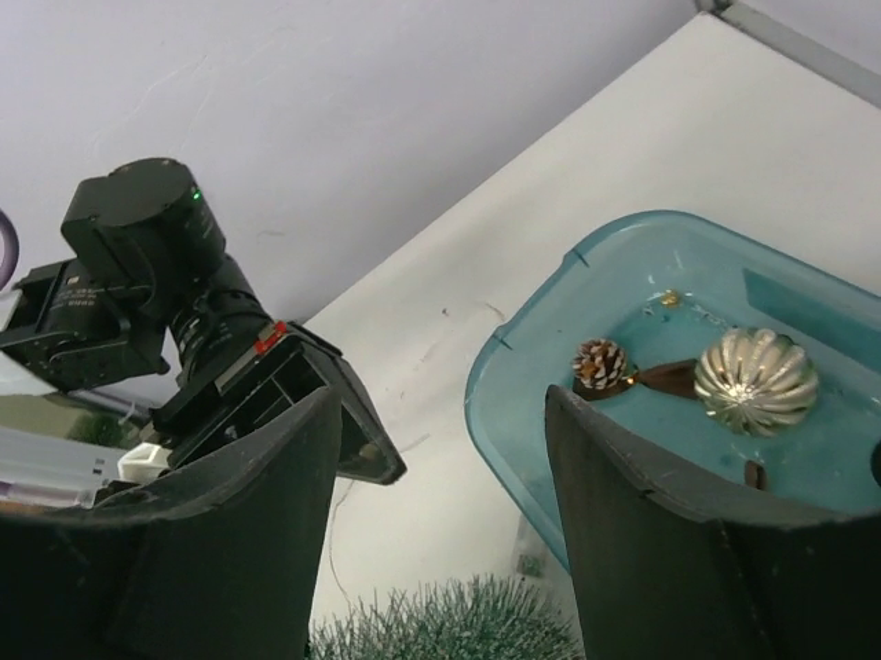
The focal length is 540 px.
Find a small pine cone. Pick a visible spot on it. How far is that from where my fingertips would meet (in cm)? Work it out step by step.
Where the fingertips would meet: pixel (442, 394), depth ≈ 14.9 cm
Small pine cone: pixel (600, 363), depth ≈ 45.0 cm
Ahead = object depth - fingertip depth = 45.0 - 14.9 = 30.1 cm
Right of the fingertips ≈ 13.0 cm
Down from the fingertips ≈ 0.9 cm
Straight-line distance = sqrt(ahead^2 + right^2 + down^2) = sqrt(30.1^2 + 13.0^2 + 0.9^2) = 32.8 cm
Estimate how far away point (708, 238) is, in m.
0.399
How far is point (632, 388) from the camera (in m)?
0.464
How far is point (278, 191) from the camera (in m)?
0.688
